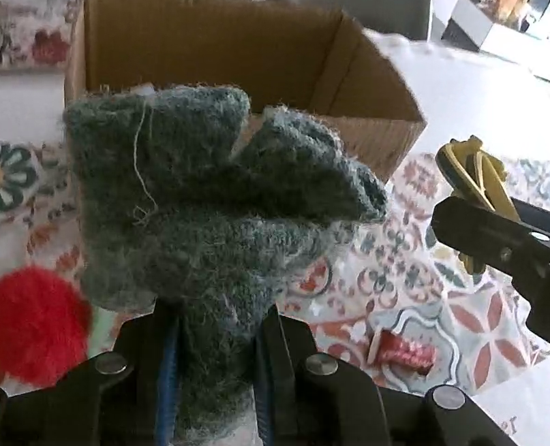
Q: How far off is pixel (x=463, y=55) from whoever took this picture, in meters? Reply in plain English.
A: In this image, the depth of pixel (x=463, y=55) is roughly 0.752 m.
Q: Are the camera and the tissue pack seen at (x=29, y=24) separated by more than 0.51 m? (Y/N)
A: N
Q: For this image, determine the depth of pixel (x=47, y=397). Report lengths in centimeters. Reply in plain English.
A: In camera coordinates, pixel (x=47, y=397) has a depth of 6.9 cm.
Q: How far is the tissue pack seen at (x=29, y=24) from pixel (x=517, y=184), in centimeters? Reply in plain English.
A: The direct distance between the tissue pack seen at (x=29, y=24) and pixel (x=517, y=184) works out to 67.2 cm.
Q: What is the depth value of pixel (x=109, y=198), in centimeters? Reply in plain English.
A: The camera sees pixel (x=109, y=198) at a depth of 9.5 cm.
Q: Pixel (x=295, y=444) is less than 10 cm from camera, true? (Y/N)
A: Y
